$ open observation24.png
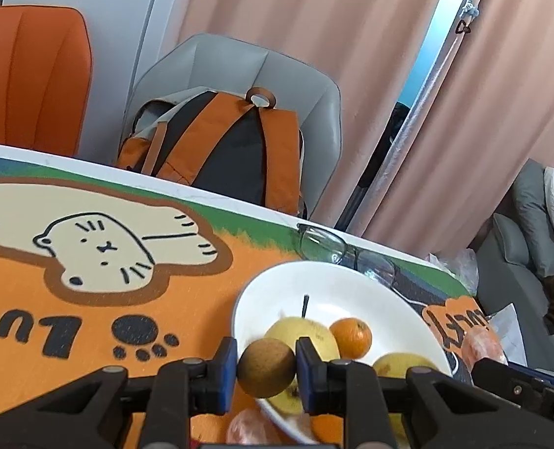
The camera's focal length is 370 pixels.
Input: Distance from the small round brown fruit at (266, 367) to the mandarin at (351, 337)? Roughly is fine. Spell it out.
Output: one hundred eighty-one millimetres
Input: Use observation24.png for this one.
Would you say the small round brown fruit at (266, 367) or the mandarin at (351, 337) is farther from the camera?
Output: the mandarin
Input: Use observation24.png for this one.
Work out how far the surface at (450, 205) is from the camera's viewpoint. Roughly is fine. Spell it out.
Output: one thousand seven hundred eighty-three millimetres
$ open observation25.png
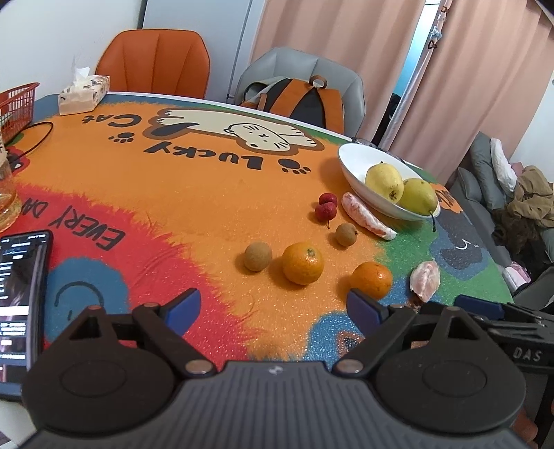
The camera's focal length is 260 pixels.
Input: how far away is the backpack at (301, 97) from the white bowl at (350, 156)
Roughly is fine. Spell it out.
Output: four hundred seventy-one millimetres
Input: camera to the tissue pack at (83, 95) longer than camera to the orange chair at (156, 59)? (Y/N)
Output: N
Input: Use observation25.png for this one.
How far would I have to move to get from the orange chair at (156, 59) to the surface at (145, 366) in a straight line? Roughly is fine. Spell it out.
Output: one thousand one hundred sixty millimetres
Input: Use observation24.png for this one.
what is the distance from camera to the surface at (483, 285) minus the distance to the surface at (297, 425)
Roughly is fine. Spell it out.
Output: one thousand five hundred fifty-eight millimetres
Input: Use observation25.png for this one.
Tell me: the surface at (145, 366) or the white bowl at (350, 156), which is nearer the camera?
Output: the surface at (145, 366)
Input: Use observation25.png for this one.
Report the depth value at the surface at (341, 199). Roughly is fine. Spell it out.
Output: three hundred seventy-two millimetres
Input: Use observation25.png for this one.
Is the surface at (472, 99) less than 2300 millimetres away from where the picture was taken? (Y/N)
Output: Y
